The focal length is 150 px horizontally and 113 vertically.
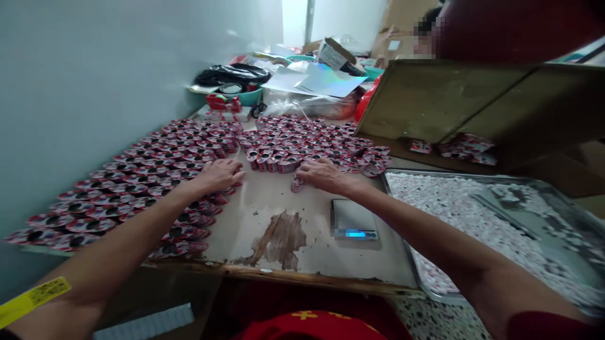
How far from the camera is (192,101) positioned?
2.222ft

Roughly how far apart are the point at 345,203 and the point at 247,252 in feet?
0.97

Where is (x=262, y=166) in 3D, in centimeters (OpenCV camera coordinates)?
(-11.3, -1.4, 47.1)

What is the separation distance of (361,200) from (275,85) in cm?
83.3

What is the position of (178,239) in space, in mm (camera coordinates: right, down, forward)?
(-245, 189, 301)

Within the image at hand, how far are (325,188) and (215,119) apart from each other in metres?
0.70

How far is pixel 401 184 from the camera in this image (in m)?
0.48

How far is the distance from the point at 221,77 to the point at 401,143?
943 mm

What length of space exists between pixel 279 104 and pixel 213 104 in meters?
0.29

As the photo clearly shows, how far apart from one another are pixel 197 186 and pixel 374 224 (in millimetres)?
444

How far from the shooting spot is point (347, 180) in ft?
1.07

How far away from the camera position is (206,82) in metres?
0.70

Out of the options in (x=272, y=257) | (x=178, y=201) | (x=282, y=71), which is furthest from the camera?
(x=282, y=71)

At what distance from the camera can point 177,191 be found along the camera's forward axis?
292 millimetres

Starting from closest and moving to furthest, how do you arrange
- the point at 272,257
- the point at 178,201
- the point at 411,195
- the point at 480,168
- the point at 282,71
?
the point at 178,201 < the point at 272,257 < the point at 411,195 < the point at 480,168 < the point at 282,71

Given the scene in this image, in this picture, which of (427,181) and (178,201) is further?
(427,181)

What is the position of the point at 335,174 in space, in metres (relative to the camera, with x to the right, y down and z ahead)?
(0.086, 0.016, 0.338)

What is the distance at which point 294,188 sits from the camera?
0.41m

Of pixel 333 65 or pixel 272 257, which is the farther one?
pixel 333 65

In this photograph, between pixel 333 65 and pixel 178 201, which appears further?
pixel 333 65

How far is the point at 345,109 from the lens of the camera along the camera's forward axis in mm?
743

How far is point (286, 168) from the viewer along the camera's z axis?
47.5 centimetres

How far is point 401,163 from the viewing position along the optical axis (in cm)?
56.8
